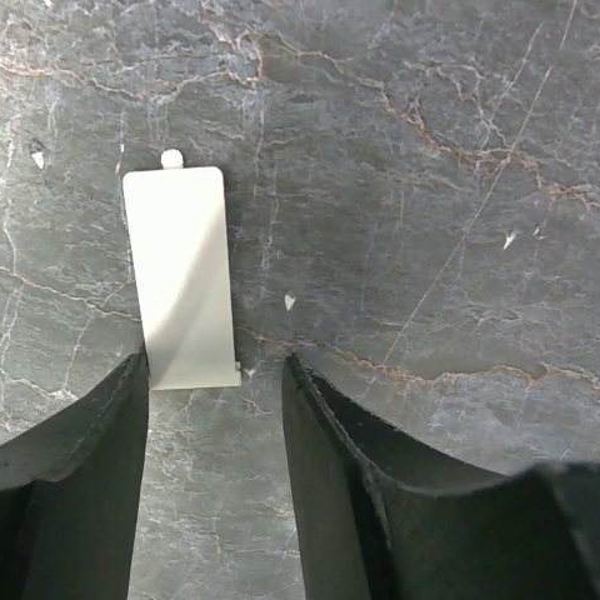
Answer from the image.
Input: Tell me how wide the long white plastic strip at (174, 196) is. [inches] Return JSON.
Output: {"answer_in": 0.9}
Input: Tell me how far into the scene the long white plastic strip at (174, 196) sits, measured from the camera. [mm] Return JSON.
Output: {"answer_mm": 132}
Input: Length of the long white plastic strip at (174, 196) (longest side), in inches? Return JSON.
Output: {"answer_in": 2.6}
